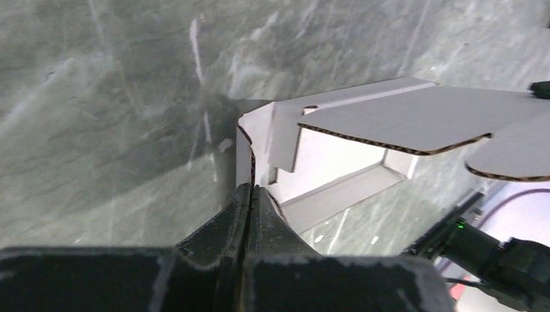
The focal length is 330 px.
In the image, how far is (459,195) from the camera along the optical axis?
492mm

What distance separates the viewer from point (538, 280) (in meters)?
0.402

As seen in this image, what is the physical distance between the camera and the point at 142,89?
131mm

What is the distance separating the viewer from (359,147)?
0.242 meters

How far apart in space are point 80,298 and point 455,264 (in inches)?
24.50

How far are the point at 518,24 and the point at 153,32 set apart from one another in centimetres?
39.8

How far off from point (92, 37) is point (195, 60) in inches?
1.61

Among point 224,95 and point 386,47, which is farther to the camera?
point 386,47

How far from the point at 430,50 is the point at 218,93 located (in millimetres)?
193

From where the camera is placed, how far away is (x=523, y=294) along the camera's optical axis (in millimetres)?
410

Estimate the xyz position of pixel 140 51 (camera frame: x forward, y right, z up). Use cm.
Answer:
(12.4, -5.2, 4.1)

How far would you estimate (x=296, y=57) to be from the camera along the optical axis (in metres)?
0.176

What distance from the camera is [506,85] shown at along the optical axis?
414 millimetres

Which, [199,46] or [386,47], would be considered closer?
[199,46]

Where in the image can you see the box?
[401,117]

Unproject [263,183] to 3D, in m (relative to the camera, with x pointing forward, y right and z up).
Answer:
(0.186, -0.007, -0.016)

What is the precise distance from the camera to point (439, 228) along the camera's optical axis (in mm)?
477

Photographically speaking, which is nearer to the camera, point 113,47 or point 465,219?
point 113,47
